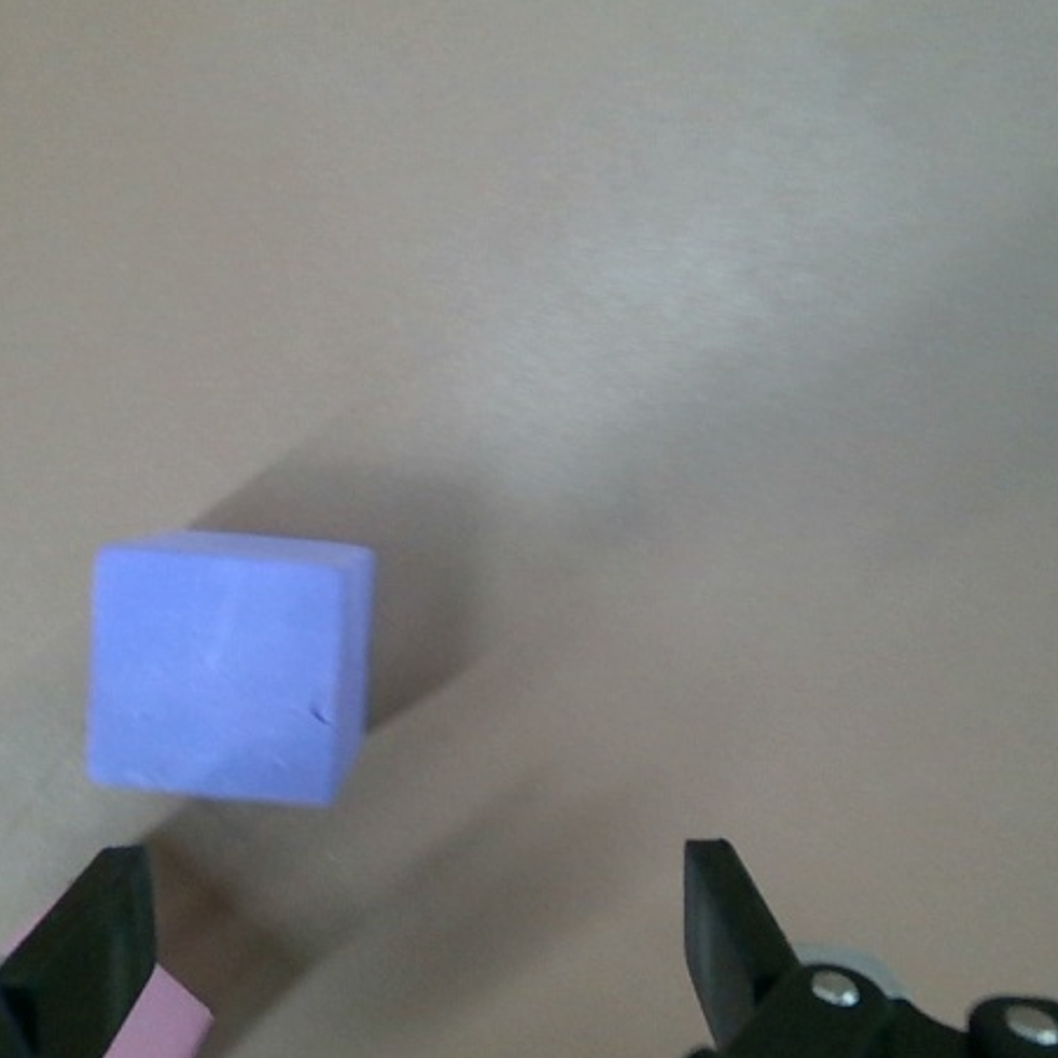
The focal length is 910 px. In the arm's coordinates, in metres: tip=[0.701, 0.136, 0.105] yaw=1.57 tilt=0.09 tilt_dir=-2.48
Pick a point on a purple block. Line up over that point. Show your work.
Purple block: at (230, 636)
Going straight down, the gripper lands at: (463, 705)
Offset right in the image ~ -0.050 m
Offset up in the image ~ 0.032 m
Image right, in the arm's axes = (cos(yaw), sin(yaw)) = (cos(1.57), sin(1.57)) = (0.001, 1.000)
Image up, in the arm's axes = (-sin(yaw), cos(yaw)) = (-1.000, 0.001)
Move = offset right * image right + offset up * image up = -0.050 * (0.001, 1.000) + 0.032 * (-1.000, 0.001) = (-0.032, -0.050) m
Goal = tip + move = (0.701, 0.136) + (-0.032, -0.050) = (0.669, 0.086) m
Distance to move = sqrt((-0.032)**2 + (-0.050)**2) = 0.059 m
Lined up already (within 0.02 m)? 0.059 >= 0.02, so no
